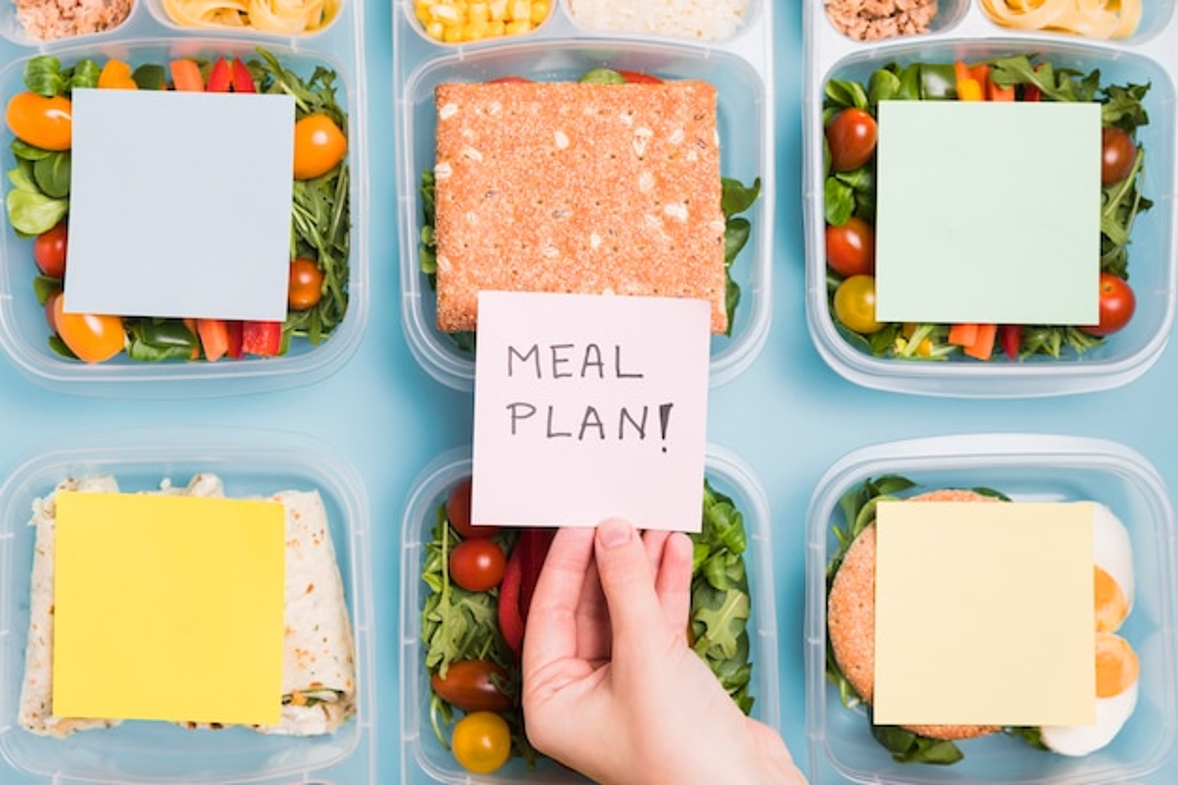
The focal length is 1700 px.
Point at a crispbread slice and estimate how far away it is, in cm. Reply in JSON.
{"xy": [578, 192], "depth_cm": 56.9}
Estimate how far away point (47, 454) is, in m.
0.599
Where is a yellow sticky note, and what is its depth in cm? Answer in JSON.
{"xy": [168, 608], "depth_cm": 58.7}
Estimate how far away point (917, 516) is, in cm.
59.0
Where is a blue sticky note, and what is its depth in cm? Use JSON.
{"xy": [181, 204], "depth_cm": 57.9}
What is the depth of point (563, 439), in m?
0.556
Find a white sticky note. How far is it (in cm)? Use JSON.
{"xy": [589, 409], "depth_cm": 55.6}
